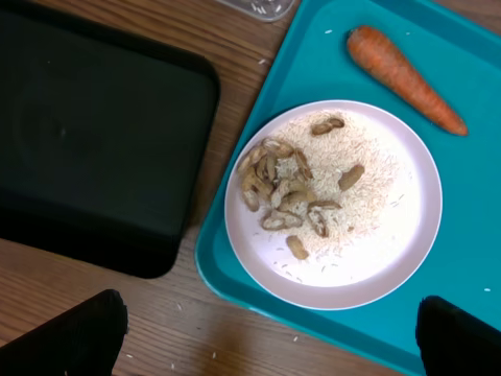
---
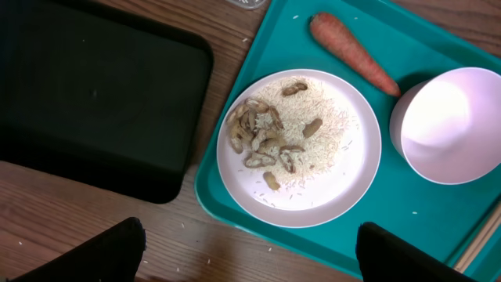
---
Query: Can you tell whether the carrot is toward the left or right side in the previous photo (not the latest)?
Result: right
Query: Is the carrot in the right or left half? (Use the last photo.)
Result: right
